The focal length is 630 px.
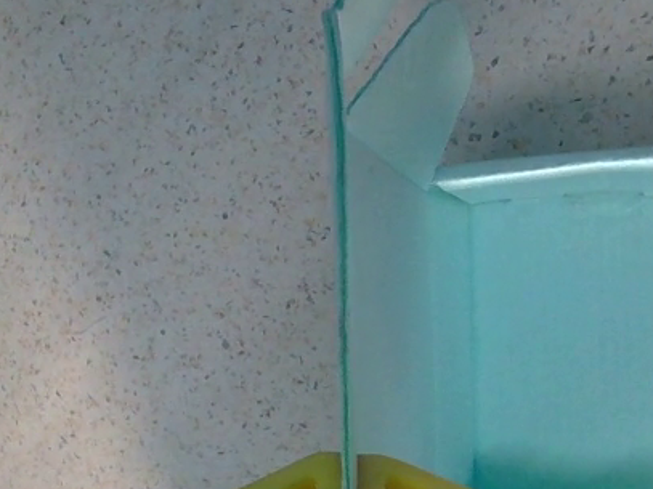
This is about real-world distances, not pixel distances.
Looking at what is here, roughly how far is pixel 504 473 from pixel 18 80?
315 millimetres

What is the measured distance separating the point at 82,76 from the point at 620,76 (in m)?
0.253

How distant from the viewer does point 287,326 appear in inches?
11.37

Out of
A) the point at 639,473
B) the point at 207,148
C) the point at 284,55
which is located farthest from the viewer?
the point at 207,148

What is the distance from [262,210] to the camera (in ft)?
0.940

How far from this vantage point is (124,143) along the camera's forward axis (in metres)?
0.319

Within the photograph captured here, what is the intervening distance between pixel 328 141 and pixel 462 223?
0.071 m

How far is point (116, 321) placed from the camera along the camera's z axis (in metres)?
0.339

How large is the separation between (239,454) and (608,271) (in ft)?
0.646

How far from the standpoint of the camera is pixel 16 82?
348mm

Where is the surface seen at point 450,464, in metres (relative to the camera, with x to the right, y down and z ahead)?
(0.043, 0.077, 0.216)

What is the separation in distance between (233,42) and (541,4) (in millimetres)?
132

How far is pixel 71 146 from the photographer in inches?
13.21

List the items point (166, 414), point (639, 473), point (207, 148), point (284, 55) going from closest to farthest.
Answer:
point (639, 473) → point (284, 55) → point (207, 148) → point (166, 414)

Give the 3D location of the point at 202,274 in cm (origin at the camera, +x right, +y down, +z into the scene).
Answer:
(-6.0, 1.5, 30.7)

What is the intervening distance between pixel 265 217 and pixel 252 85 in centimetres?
5.8

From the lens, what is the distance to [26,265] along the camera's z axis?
0.365 meters

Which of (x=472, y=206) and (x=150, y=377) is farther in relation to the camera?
(x=150, y=377)

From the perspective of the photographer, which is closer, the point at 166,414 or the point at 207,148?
the point at 207,148

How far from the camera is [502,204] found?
0.229 m

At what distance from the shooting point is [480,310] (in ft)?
0.763

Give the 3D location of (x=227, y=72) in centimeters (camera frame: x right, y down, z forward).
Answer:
(-4.5, -7.7, 28.5)
